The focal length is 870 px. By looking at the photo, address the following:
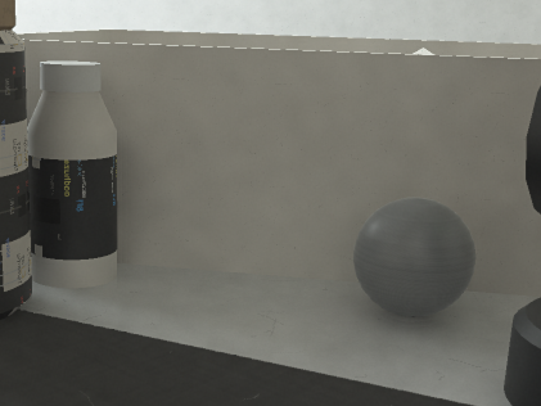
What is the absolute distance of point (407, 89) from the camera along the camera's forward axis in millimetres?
449

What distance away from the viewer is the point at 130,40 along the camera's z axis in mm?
756

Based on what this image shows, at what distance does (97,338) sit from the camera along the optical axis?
372mm

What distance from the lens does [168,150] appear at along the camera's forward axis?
1.540 feet

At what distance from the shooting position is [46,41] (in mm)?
465

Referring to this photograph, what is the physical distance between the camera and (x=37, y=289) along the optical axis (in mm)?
432

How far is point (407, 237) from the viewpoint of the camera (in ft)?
1.291
